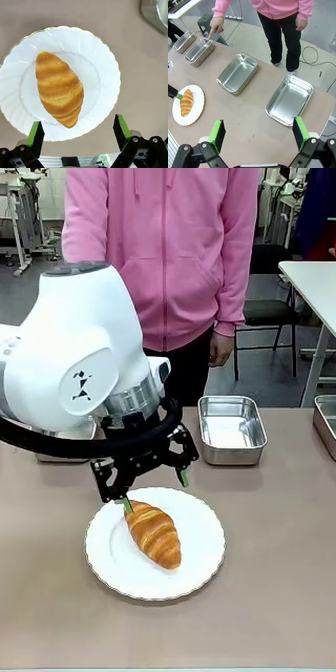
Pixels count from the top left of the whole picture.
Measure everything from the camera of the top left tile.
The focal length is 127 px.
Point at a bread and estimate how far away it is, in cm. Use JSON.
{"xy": [58, 89], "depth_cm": 17.4}
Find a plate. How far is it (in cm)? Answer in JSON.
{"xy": [102, 62], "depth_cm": 20.7}
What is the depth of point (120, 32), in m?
0.202
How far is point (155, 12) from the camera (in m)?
0.150
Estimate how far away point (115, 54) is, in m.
0.219
